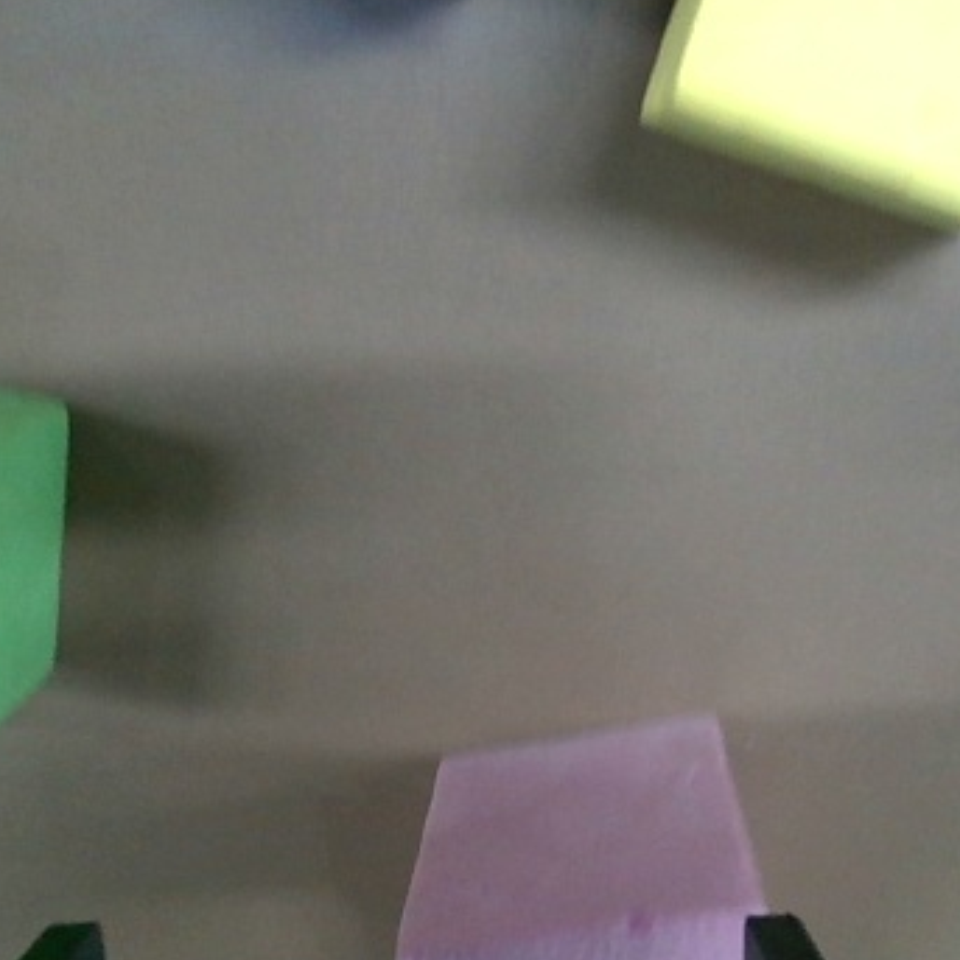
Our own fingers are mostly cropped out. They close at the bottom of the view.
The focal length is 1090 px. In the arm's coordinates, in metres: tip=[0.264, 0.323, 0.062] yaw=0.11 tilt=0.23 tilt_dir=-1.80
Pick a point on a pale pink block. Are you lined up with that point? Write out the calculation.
Pale pink block: pixel (589, 944)
Going straight down, the gripper lands at: (468, 720)
Gap right in the picture ≈ 0.025 m
Gap up in the picture ≈ -0.005 m
Picture right, in the arm's axes = (cos(yaw), sin(yaw)) = (cos(0.11), sin(0.11)) = (0.994, 0.110)
Picture up, in the arm's axes = (-sin(yaw), cos(yaw)) = (-0.110, 0.994)
Move = gap right × picture right + gap up × picture up = 0.025 × (0.994, 0.110) + (-0.005) × (-0.110, 0.994) = (0.025, -0.002) m
New position = tip + move = (0.264, 0.323) + (0.025, -0.002) = (0.289, 0.321) m
Length of the move = √(0.025² + (-0.002)²) = 0.025 m
Lined up (within 0.02 m)? 0.025 ≥ 0.02, so no
